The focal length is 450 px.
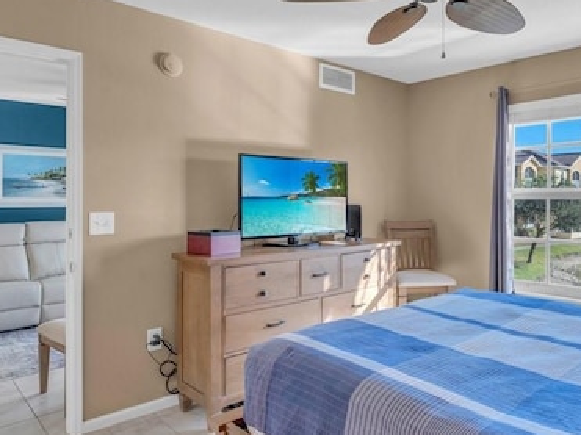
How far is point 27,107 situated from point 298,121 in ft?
11.9

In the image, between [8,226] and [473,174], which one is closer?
[473,174]

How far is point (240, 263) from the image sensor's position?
2688mm

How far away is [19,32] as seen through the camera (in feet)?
8.46

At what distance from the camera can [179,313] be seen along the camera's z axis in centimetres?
302

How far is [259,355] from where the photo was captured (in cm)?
169

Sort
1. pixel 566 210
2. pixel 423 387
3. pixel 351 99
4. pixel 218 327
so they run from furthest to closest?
pixel 351 99
pixel 566 210
pixel 218 327
pixel 423 387

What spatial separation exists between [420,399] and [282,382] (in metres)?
0.50

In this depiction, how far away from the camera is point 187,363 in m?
2.91

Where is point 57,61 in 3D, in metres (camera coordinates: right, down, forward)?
(-1.25, -0.86, 2.70)

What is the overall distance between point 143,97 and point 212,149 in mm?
530

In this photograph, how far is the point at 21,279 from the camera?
498 cm

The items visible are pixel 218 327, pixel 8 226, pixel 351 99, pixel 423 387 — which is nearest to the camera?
pixel 423 387

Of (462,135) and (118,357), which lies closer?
(118,357)

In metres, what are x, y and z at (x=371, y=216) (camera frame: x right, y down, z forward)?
(0.78, -0.01, 4.20)

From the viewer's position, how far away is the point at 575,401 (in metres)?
1.14

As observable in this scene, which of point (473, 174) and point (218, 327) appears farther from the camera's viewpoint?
point (473, 174)

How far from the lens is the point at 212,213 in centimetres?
326

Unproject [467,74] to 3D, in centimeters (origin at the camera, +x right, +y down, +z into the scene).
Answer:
(160, -129, 385)

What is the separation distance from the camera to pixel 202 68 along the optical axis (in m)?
3.14

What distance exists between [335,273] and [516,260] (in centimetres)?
170

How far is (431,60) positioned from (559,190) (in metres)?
1.49

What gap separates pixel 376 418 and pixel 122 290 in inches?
80.6
